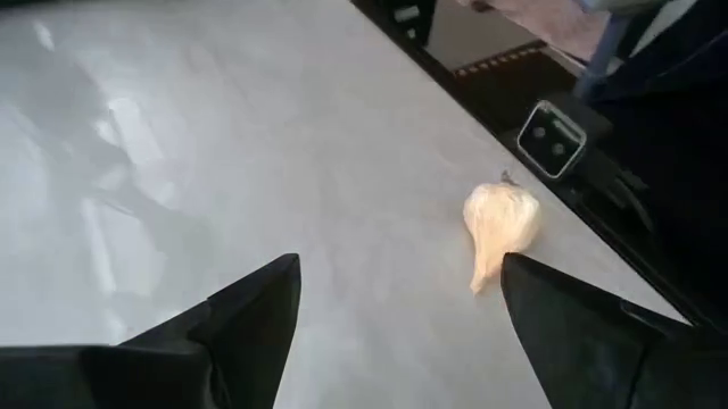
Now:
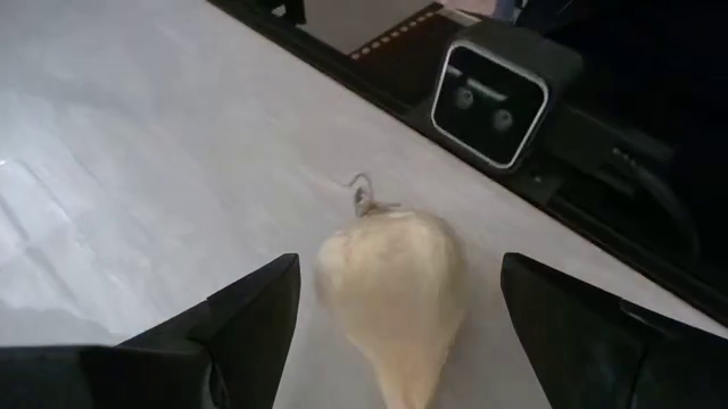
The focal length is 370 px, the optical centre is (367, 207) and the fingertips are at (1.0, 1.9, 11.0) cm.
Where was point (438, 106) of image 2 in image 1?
[523, 134]
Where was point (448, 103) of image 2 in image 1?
[529, 133]
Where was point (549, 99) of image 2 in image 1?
[586, 144]
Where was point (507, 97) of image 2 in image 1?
[564, 137]
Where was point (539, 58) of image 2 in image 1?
[586, 120]
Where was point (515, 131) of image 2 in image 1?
[563, 157]
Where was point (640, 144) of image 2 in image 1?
[628, 178]
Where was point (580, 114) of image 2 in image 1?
[603, 155]
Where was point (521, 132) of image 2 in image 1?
[566, 158]
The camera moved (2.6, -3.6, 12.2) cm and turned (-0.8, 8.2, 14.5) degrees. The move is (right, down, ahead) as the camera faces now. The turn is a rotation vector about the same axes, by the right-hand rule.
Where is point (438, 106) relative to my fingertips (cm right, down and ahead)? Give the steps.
Match in image 1: (523, 134)
Lens distortion: small
With the camera's turn undone = (523, 134) rotated by (0.8, -8.2, -14.5) degrees = (442, 103)
Shift in x = 442 - 438 = 4 px, too small to triangulate
Estimated depth: about 15.3 cm
Right of the camera = (x - centre x) * depth / focal length = (438 - 367) * 15.3 / 370 = 2.9 cm
Down from the camera = (y - centre y) * depth / focal length = (106 - 207) * 15.3 / 370 = -4.2 cm
Offset = (right, down, depth) - fingertips = (2.9, -4.2, 15.3) - (1.0, 1.9, 11.0) = (1.9, -6.1, 4.3) cm
Would the fingertips close on that exact spot? no
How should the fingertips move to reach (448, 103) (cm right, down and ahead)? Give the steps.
Match in image 1: (529, 133)
Lens distortion: small
With the camera's turn undone = (529, 133) rotated by (0.8, -8.2, -14.5) degrees = (447, 101)
Shift in y = 101 - 103 = -2 px, too small to triangulate
Estimated depth: about 14.9 cm
Right of the camera = (x - centre x) * depth / focal length = (448 - 367) * 14.9 / 370 = 3.3 cm
Down from the camera = (y - centre y) * depth / focal length = (103 - 207) * 14.9 / 370 = -4.2 cm
Offset = (right, down, depth) - fingertips = (3.3, -4.2, 14.9) - (1.0, 1.9, 11.0) = (2.3, -6.1, 3.9) cm
Would the fingertips close on that exact spot? no
